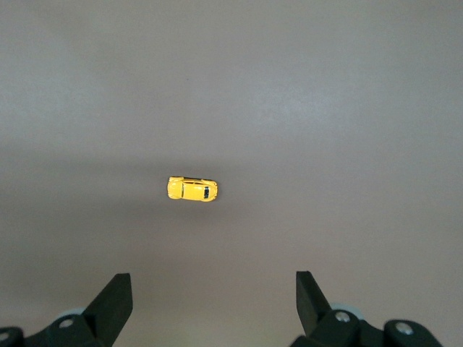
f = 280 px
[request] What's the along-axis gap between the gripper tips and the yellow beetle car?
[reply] 40.7 centimetres.
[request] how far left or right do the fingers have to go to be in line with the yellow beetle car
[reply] 5.6 centimetres left.
